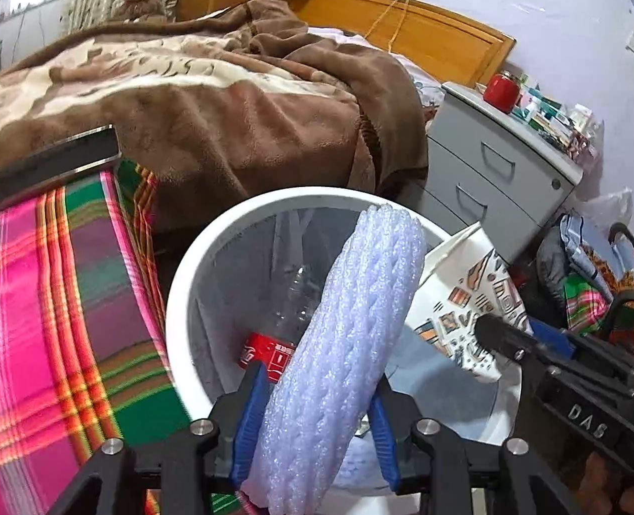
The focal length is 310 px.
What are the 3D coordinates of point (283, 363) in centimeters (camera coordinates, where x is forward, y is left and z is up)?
(22.0, 2.5, -7.8)

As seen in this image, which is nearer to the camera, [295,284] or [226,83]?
[295,284]

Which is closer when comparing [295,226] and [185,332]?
[185,332]

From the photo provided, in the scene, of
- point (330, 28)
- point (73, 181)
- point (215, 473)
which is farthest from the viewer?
point (330, 28)

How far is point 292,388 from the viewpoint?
9.0 centimetres

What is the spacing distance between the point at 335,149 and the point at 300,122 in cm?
9.2

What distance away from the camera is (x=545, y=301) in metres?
0.414

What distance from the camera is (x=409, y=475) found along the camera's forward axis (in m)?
0.058

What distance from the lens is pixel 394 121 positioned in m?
0.636

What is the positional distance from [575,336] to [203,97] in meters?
0.604

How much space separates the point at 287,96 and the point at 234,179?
0.225 meters

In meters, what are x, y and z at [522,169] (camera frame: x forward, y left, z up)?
(0.569, -0.464, 0.214)

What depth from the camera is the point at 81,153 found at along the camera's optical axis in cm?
22.4

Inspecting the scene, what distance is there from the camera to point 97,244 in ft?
0.567

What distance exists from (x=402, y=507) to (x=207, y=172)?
1.631 ft

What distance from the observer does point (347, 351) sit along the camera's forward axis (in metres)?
0.094

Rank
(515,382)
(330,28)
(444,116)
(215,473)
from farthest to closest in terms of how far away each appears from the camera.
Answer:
1. (330,28)
2. (444,116)
3. (515,382)
4. (215,473)

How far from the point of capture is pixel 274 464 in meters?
0.080

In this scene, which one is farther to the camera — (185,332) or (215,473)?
(185,332)

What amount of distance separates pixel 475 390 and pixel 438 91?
2.753 ft

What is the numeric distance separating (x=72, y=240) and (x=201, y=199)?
32.6 centimetres

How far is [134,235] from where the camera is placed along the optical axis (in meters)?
0.211

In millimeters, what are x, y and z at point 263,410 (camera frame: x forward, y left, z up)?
(92, 18, -50)
